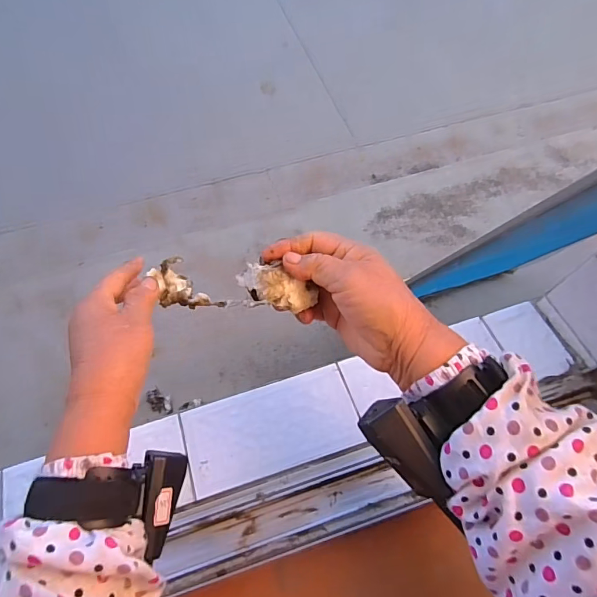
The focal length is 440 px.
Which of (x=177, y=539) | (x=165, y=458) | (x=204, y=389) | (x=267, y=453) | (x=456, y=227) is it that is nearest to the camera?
(x=165, y=458)

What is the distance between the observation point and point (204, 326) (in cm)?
142.2

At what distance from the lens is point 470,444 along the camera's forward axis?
280 millimetres

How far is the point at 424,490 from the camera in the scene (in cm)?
30.6

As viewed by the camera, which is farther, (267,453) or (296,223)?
(296,223)

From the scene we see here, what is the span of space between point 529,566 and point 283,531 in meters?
0.242

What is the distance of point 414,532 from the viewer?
456mm

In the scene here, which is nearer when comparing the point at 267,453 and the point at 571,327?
the point at 267,453

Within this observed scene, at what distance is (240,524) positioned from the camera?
0.451m

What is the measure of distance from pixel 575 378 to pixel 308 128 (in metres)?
2.024

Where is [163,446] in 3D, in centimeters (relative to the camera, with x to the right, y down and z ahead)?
(-15.0, 16.3, 48.7)

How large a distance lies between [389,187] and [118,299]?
1.741 metres

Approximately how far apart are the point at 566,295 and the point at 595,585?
37.8 cm

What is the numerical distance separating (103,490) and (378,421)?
18.2 centimetres

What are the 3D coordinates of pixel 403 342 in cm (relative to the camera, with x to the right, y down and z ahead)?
(7.2, 2.9, 31.1)

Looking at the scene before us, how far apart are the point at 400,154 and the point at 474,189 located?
41.3cm

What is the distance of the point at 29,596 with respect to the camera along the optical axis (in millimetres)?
232

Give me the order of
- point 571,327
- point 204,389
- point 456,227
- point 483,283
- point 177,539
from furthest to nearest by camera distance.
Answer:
point 456,227 > point 483,283 > point 204,389 > point 571,327 > point 177,539

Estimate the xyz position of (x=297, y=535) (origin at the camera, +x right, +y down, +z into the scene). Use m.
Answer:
(-0.002, 0.236, 0.449)

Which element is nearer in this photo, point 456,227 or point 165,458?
point 165,458

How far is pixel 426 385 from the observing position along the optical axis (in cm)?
30.7

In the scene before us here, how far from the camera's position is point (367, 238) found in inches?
67.90

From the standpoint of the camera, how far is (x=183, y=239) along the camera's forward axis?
1.625m
